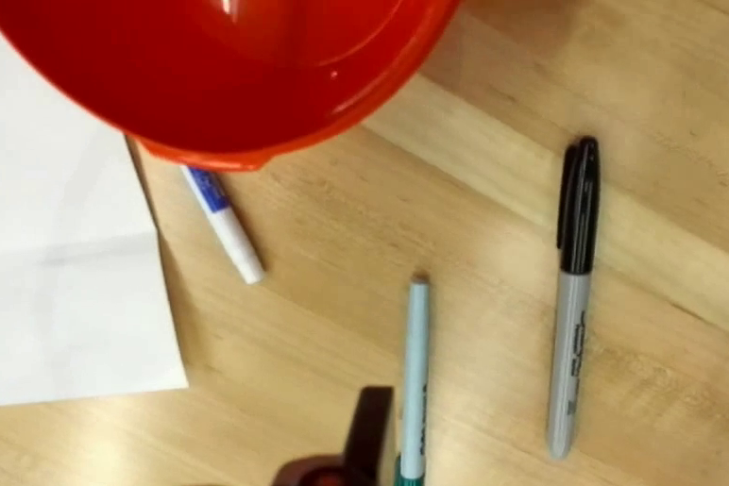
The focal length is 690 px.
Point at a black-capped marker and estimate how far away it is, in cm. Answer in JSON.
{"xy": [573, 302], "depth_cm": 26.9}
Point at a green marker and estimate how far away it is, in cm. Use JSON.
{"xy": [414, 377], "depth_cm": 28.6}
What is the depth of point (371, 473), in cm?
12.3
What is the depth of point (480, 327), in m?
0.288
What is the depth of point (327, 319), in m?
0.290
